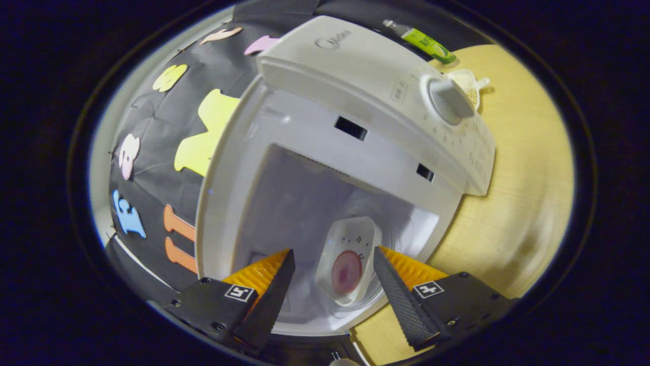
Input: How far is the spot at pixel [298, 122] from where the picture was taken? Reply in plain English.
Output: Somewhere near 9.2 cm.
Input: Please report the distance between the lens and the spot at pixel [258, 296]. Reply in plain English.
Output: Close to 6.3 cm.
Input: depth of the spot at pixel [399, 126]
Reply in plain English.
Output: That's 8.8 cm.
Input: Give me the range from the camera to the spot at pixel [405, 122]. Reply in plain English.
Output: 8.2 cm, roughly.
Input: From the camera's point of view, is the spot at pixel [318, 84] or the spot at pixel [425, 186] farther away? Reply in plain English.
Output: The spot at pixel [425, 186] is deeper.
